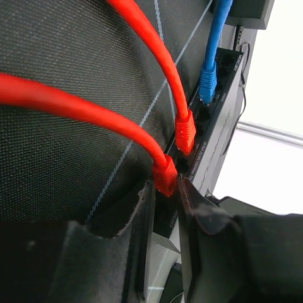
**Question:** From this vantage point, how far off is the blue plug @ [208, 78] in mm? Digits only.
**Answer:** 157

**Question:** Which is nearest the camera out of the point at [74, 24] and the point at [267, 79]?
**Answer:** point at [74, 24]

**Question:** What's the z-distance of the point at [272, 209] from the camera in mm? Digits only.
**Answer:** 666

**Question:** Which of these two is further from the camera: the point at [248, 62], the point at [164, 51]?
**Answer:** point at [248, 62]

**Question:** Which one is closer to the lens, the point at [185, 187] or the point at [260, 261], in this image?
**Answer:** point at [260, 261]

